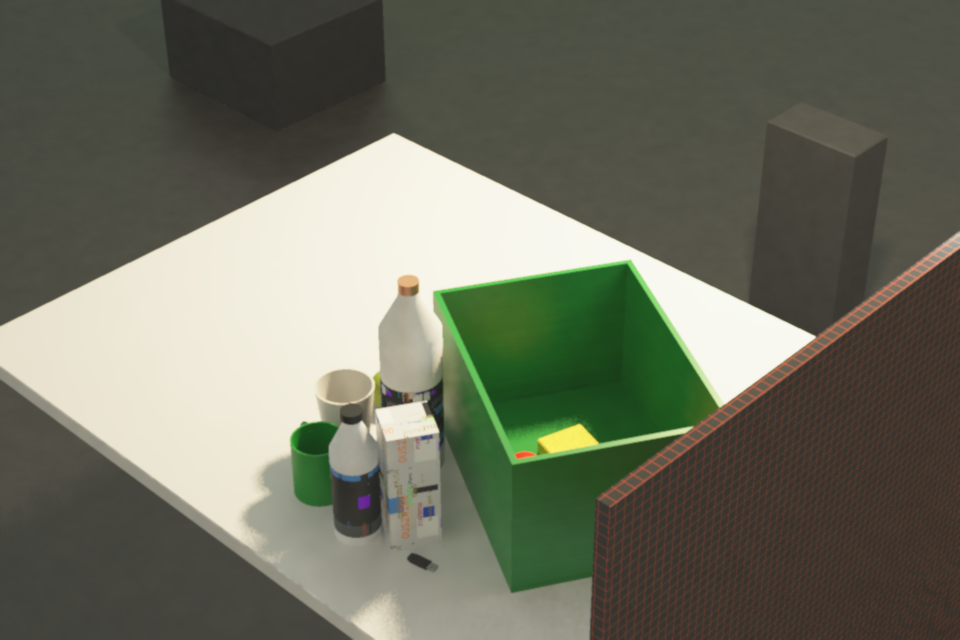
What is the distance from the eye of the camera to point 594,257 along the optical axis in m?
2.924

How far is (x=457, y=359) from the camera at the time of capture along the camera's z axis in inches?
92.88

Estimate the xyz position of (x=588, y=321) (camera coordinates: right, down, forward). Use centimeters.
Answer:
(16.1, 0.2, 255.1)

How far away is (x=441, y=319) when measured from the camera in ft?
7.948

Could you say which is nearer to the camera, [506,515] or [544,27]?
[506,515]

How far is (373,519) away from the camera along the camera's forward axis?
2325mm

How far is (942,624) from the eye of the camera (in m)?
2.643

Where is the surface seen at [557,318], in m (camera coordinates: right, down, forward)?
(0.114, -0.002, 2.532)

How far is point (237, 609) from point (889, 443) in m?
1.724

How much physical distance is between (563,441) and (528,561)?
27.4cm

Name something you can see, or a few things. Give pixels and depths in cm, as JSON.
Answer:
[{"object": "box", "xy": [409, 475], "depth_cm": 226.0}, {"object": "bottle", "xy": [355, 480], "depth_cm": 227.3}]

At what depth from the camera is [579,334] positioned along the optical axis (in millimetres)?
2560

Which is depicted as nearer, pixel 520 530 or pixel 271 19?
pixel 520 530

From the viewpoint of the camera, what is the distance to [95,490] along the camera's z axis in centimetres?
381.3

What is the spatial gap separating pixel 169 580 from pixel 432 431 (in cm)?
151.9

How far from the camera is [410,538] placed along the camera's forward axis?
2.324 metres

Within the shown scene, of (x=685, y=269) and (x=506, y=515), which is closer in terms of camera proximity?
(x=506, y=515)

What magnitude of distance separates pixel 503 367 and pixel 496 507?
0.338 meters
